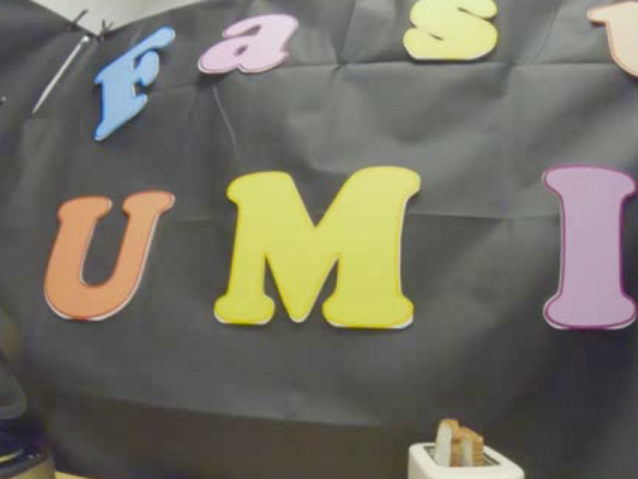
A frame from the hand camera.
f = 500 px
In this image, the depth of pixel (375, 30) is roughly 99.0 centimeters.
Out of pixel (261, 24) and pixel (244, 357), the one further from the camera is pixel (261, 24).
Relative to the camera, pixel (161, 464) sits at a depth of 77.8 centimeters.
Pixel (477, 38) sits 91.5 centimeters from the camera.
